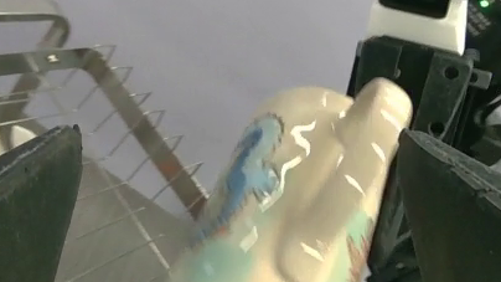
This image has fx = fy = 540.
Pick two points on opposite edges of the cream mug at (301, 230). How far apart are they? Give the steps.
True span ≈ 7.3 cm
Edge pixels: (212, 197), (366, 254)
Span in the image = sqrt((366 - 212)^2 + (254 - 197)^2) = 164 px
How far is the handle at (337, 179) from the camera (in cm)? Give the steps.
True span ≈ 2.9 cm
Edge pixels: (309, 159), (363, 198)
Span in the image = sqrt((363 - 309)^2 + (198 - 159)^2) = 67 px
Depth = focal length * true span / span in the image = 540 * 2.9 / 67 = 23.4 cm
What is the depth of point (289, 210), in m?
0.228
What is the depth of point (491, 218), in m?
0.092
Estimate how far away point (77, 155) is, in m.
0.147
